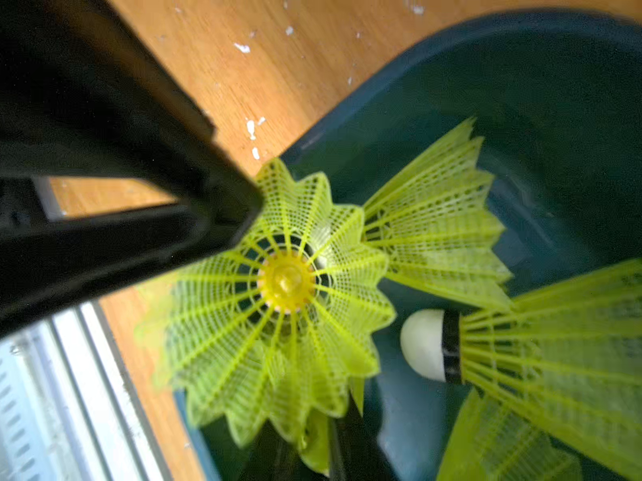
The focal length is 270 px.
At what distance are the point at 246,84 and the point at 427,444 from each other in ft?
0.673

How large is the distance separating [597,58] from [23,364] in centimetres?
35.3

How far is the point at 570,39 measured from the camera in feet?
0.232

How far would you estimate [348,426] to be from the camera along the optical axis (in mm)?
73

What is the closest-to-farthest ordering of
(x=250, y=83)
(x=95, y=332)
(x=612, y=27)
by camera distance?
(x=612, y=27), (x=250, y=83), (x=95, y=332)

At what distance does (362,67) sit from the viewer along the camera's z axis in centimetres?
14.6

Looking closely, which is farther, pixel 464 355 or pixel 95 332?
pixel 95 332

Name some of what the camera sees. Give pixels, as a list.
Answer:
- upright shuttlecock (286, 286)

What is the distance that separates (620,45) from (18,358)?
1.185 feet

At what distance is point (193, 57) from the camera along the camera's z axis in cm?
17.2

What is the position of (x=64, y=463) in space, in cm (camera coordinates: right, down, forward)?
(-18.5, 15.0, 18.2)

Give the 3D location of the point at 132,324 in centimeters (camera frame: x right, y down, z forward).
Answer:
(-13.1, 5.4, 17.8)

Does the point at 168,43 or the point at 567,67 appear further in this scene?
the point at 168,43

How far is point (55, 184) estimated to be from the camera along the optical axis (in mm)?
201

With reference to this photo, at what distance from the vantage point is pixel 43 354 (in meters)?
0.193

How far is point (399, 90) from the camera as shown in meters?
0.079

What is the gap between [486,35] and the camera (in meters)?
0.072
